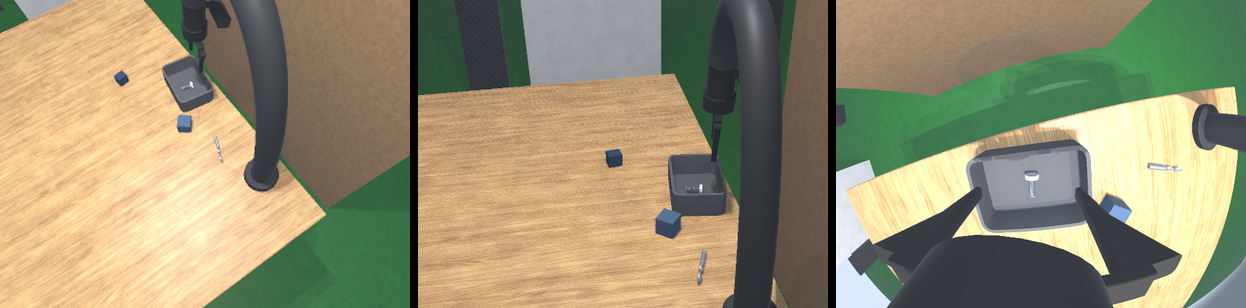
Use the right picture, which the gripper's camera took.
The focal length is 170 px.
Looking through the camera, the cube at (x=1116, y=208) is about 225 millimeters away.
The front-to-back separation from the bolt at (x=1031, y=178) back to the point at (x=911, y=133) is 781 millimeters.
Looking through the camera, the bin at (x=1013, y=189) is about 256 millimeters away.
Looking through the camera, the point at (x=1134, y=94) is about 947 millimeters away.
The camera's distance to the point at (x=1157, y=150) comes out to 243 millimeters.
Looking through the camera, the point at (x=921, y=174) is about 257 millimeters away.
